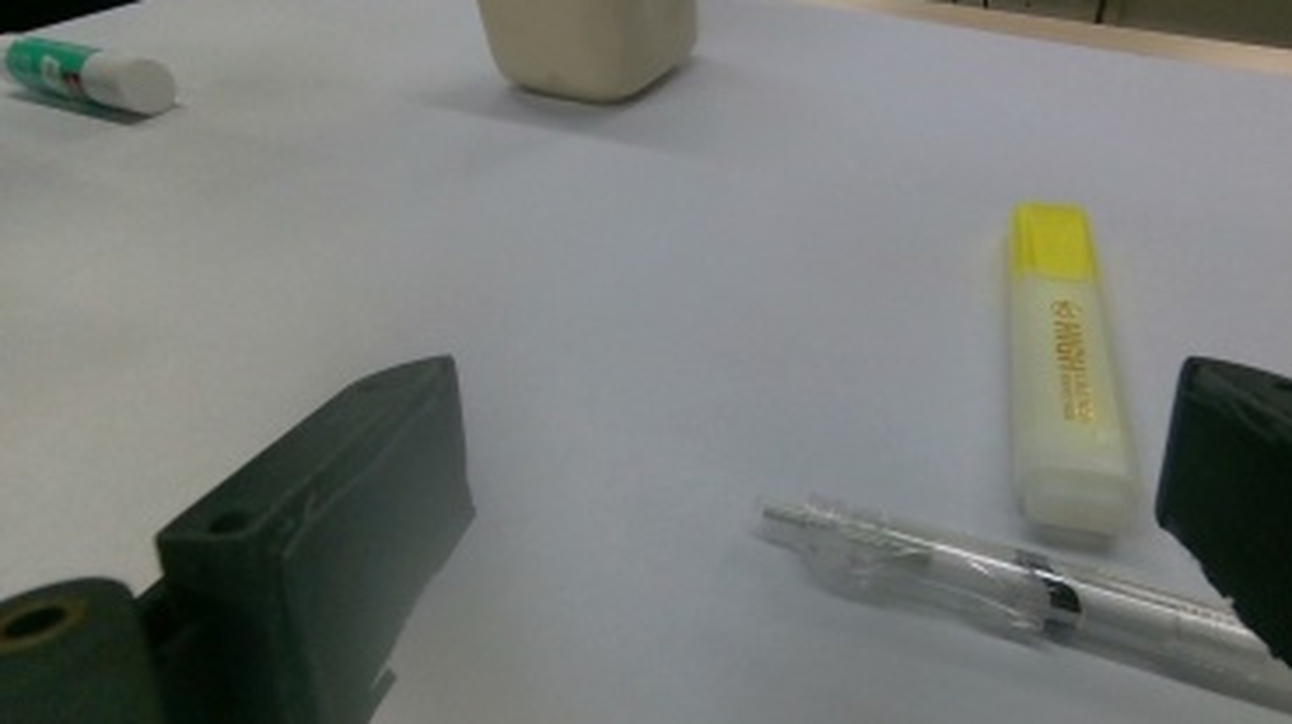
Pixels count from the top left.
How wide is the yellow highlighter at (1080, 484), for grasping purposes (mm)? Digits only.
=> 22
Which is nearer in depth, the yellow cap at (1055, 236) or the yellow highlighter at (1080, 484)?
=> yellow highlighter
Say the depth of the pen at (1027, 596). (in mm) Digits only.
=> 146
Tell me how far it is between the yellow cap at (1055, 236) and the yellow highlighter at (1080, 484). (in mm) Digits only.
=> 93
